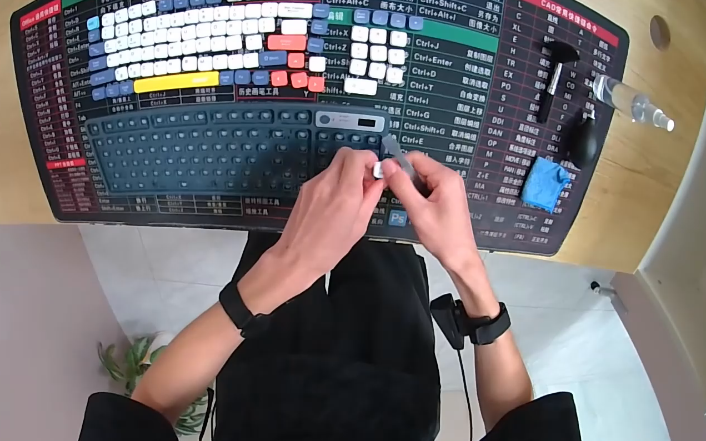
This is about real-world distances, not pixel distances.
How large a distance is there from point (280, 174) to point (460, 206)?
22.4 centimetres

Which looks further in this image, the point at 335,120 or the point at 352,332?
the point at 352,332

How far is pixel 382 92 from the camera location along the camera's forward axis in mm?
381

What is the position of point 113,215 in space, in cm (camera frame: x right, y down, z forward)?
(-38.6, -2.2, 45.7)

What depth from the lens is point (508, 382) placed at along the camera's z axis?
333 mm

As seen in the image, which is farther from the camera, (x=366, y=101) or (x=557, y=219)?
(x=557, y=219)

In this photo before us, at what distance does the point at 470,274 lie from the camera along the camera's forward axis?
0.332m

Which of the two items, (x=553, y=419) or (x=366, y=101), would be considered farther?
(x=366, y=101)

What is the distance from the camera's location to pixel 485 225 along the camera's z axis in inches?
19.27

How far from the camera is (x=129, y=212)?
17.77 inches

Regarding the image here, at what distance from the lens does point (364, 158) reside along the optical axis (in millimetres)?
320

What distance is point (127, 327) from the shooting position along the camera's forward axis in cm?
179.7

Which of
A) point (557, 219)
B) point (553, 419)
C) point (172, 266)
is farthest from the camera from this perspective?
point (172, 266)

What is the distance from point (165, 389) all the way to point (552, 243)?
0.592 meters

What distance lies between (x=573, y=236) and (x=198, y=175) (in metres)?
0.591

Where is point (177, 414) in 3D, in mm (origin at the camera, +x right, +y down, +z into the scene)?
(-191, 208, 292)

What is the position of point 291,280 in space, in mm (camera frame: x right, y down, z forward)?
(-59, 58, 321)

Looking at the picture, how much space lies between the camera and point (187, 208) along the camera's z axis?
45.8 cm

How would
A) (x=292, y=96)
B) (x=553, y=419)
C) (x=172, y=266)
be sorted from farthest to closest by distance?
(x=172, y=266)
(x=292, y=96)
(x=553, y=419)

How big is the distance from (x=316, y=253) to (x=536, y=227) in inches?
14.58

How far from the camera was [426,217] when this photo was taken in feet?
1.079

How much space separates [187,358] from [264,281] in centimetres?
11.5

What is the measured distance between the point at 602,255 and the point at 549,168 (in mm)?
270
